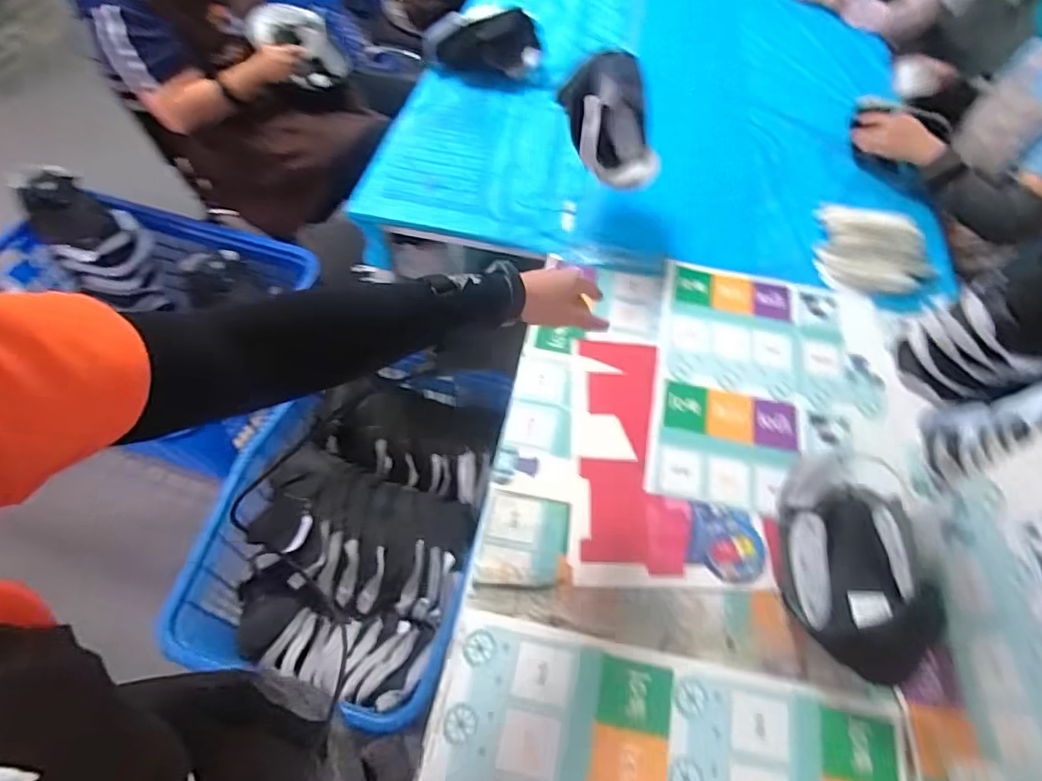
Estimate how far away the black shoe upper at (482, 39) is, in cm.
143.2
